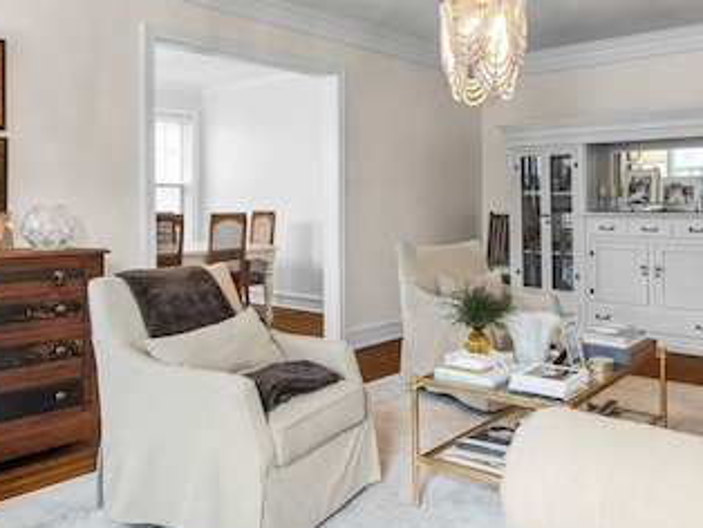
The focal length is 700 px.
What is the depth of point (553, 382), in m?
2.506
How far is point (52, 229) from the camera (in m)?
3.340
